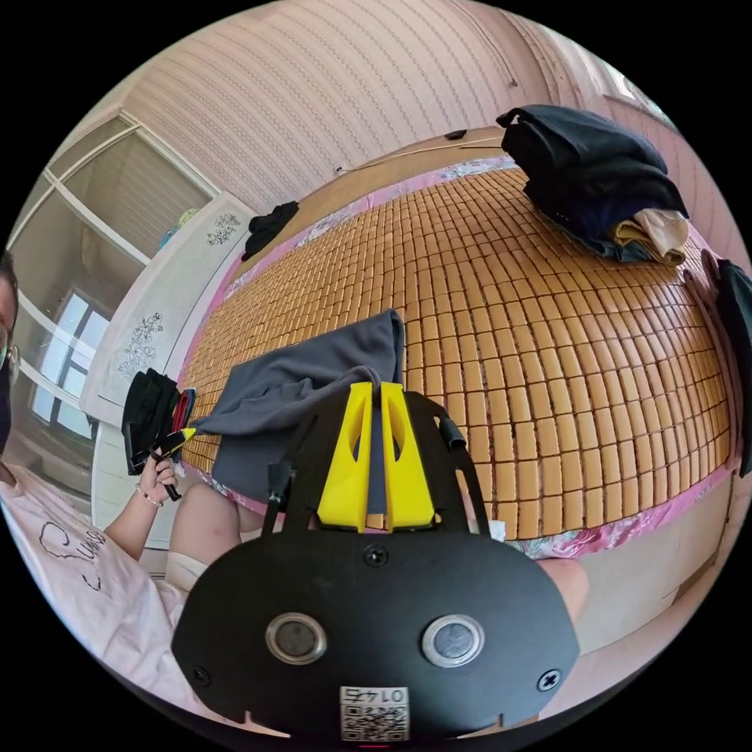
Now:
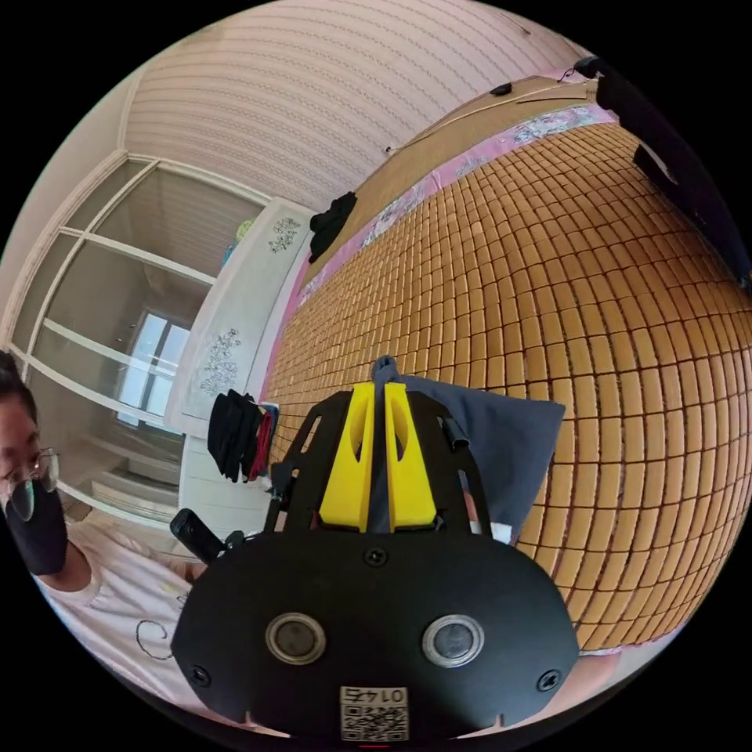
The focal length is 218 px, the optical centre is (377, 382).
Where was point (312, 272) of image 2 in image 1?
[243, 269]
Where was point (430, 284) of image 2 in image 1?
[346, 273]
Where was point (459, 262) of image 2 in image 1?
[370, 258]
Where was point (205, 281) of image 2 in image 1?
[141, 261]
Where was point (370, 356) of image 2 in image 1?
[291, 328]
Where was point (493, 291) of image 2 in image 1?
[390, 276]
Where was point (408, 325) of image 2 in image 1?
[324, 302]
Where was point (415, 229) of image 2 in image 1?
[343, 236]
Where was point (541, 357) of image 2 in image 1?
[416, 308]
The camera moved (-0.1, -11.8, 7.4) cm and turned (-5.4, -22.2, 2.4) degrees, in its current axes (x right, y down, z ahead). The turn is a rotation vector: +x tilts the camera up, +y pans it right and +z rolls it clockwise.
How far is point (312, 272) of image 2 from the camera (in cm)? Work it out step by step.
Match in image 1: (243, 269)
Lens distortion: too large to triangulate
Estimated depth ≈ 117.6 cm
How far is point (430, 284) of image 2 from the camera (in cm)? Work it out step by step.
Match in image 1: (346, 273)
Lens distortion: too large to triangulate
Estimated depth ≈ 36.3 cm
